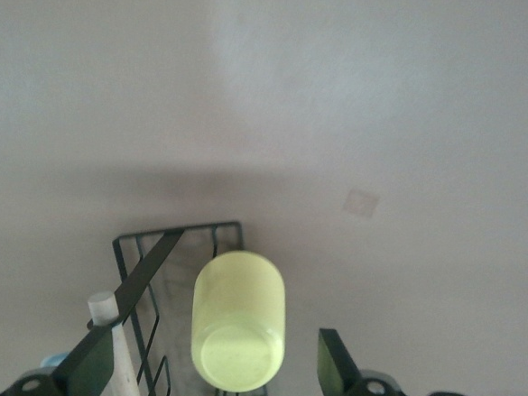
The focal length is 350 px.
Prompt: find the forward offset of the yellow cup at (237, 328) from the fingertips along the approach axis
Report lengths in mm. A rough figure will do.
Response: 45 mm

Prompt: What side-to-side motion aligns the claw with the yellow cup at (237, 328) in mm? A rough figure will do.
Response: 9 mm to the right

